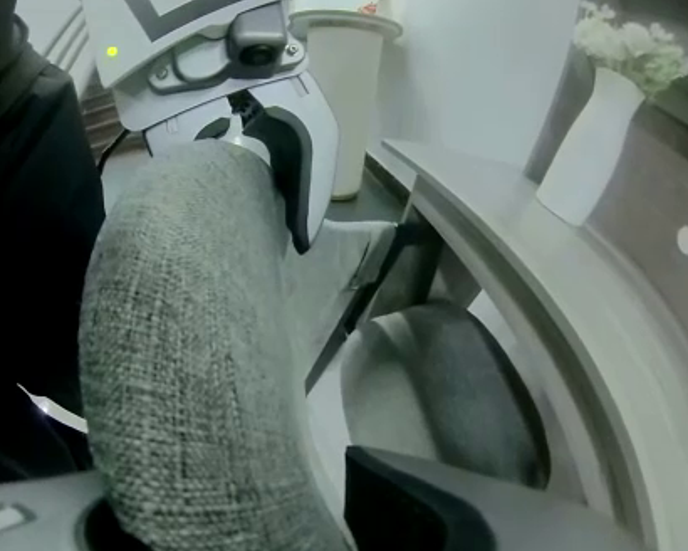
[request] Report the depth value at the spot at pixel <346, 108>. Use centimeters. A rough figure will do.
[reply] 98 cm
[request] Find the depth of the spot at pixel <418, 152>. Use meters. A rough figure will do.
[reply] 0.44 m
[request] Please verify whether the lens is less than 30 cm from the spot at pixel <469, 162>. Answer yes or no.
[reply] No
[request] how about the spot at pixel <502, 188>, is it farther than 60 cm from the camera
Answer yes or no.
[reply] No
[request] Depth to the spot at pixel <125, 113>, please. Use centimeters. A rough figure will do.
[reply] 9 cm
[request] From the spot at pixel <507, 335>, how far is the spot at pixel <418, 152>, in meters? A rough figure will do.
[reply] 0.55 m
